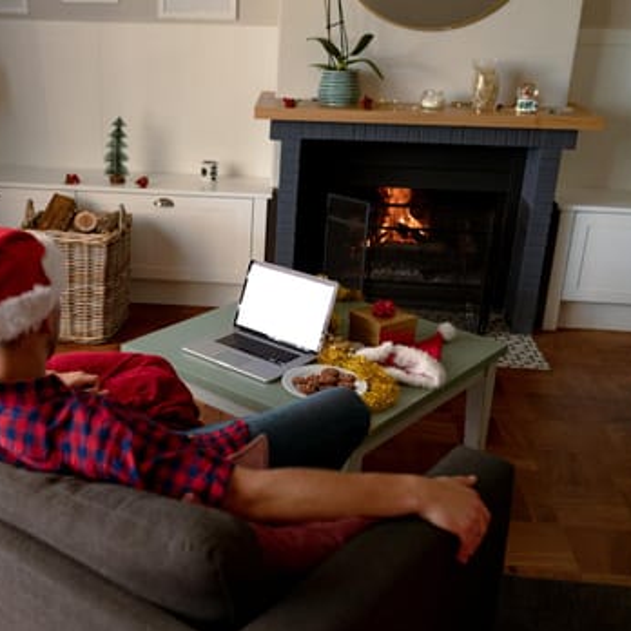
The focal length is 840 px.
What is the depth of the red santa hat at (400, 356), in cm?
220.7
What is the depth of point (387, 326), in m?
2.41
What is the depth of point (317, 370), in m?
2.09
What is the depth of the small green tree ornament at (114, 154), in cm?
385.0
